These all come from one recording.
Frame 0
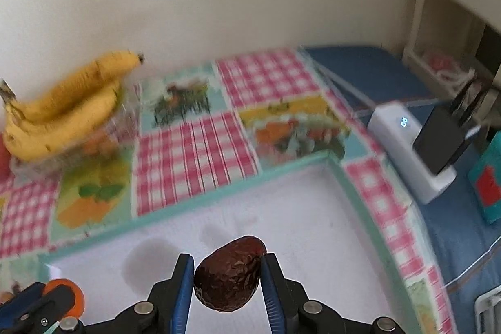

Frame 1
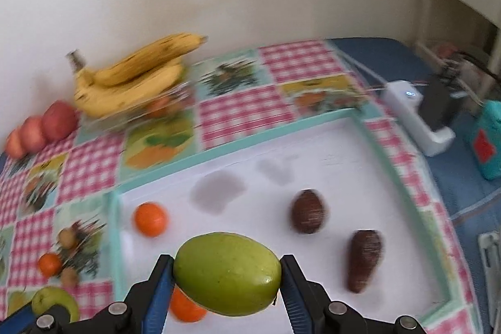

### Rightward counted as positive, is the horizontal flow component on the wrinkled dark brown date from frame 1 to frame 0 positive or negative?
Negative.

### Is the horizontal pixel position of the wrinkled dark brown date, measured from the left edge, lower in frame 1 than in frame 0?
No.

